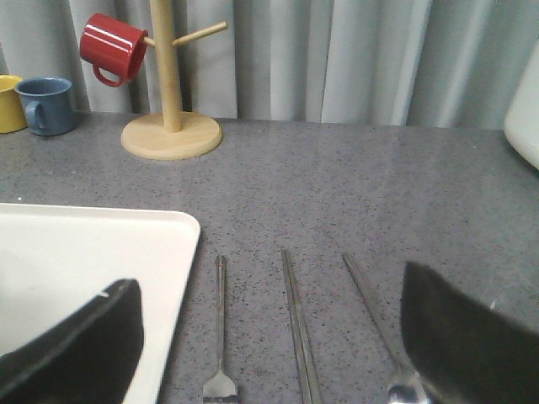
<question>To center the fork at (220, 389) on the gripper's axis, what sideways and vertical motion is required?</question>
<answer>It needs 3.8 centimeters left and 16.9 centimeters down.</answer>
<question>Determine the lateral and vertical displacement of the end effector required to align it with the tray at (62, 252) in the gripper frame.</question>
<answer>Move the gripper 20.8 centimeters left and 13.1 centimeters down.</answer>
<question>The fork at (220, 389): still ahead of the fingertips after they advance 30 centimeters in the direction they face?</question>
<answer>No</answer>
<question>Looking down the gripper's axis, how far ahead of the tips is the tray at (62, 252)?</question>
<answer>26.8 centimeters forward.</answer>
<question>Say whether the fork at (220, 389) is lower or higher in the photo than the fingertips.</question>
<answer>The fork at (220, 389) is lower in the photo.</answer>
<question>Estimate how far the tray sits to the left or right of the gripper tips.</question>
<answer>It comes to 20.8 centimeters left.</answer>
